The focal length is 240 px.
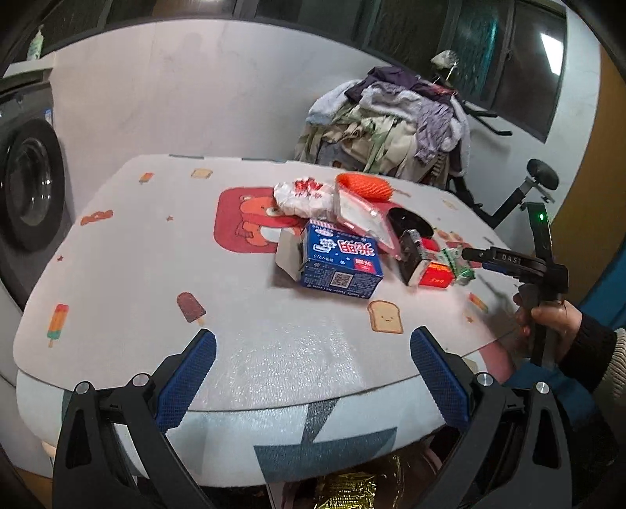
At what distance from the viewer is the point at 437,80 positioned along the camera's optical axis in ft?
3.07

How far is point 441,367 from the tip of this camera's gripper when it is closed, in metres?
0.07

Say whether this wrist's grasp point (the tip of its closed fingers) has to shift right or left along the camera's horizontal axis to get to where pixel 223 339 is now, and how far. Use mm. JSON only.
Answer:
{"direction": "left", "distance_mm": 77}

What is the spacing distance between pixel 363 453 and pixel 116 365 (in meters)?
0.22

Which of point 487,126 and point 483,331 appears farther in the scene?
point 487,126

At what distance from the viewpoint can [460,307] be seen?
0.959 feet

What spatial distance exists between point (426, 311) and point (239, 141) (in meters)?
1.11

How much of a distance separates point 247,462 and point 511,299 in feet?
1.59

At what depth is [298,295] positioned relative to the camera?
25.2 cm

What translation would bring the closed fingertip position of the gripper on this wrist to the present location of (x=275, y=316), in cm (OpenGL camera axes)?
(-3.4, -2.0, -9.5)

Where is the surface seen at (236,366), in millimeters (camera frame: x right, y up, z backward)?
(-62, -88, -179)

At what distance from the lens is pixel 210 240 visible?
0.28m

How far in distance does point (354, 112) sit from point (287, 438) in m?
1.08

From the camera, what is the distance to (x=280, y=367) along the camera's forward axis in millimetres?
188

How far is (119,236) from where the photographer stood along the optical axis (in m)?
0.24

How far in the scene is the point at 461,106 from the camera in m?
0.84

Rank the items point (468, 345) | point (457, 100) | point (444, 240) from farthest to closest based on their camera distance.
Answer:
point (457, 100), point (444, 240), point (468, 345)

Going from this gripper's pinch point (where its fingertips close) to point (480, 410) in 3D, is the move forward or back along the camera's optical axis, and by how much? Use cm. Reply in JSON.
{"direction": "back", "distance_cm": 8.2}

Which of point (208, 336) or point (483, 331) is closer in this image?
point (208, 336)

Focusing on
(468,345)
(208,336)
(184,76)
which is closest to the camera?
(208,336)

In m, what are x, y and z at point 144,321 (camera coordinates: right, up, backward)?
(-0.156, -0.057, -0.180)

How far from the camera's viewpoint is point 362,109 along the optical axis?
857 millimetres

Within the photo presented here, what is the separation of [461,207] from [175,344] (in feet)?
2.57

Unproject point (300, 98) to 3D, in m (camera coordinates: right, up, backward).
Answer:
(-0.055, 0.815, -1.019)

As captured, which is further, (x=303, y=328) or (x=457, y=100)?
(x=457, y=100)

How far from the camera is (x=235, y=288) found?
9.42 inches

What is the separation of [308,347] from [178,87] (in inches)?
44.03
